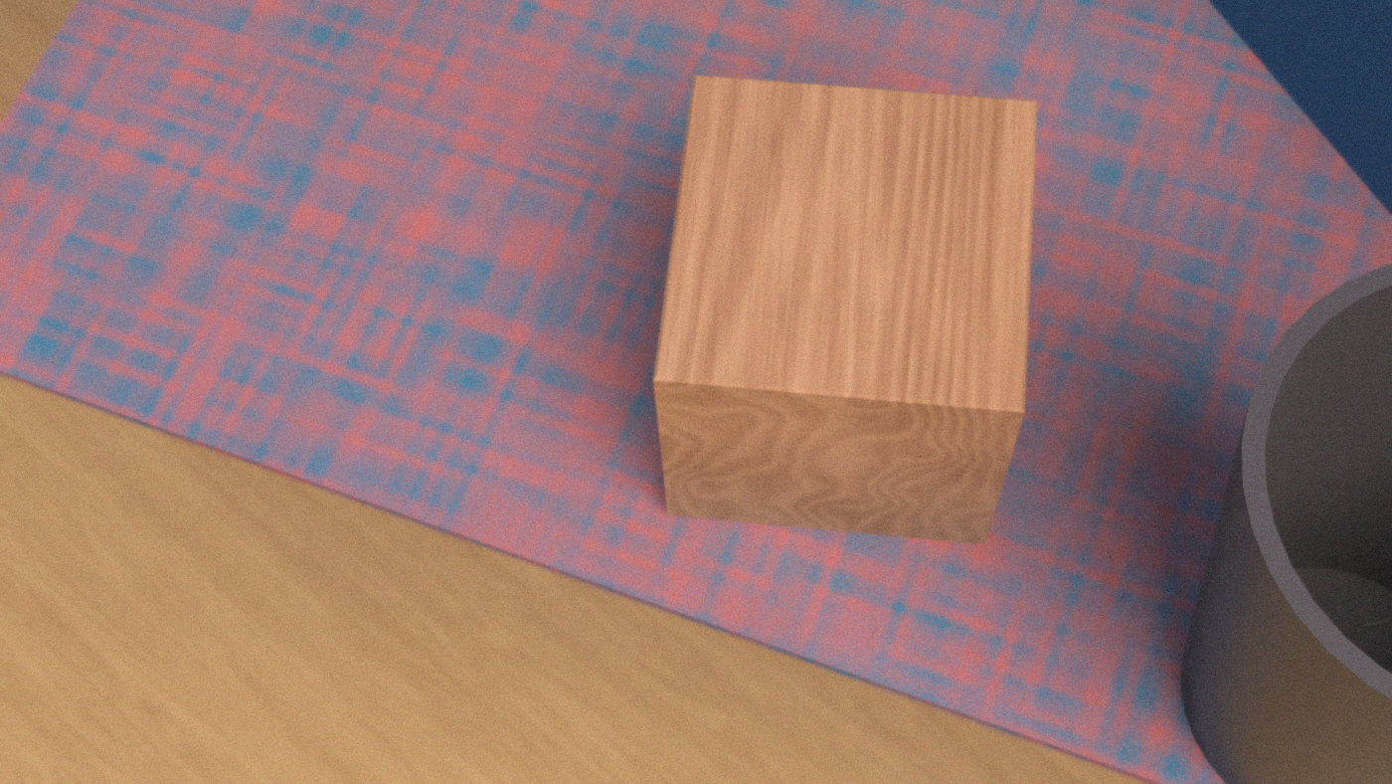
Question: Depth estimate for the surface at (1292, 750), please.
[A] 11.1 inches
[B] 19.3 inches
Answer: [A] 11.1 inches

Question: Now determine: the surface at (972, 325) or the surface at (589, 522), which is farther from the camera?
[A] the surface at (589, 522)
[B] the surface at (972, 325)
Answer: [A] the surface at (589, 522)

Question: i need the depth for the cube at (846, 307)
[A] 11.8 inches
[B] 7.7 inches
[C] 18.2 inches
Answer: [A] 11.8 inches

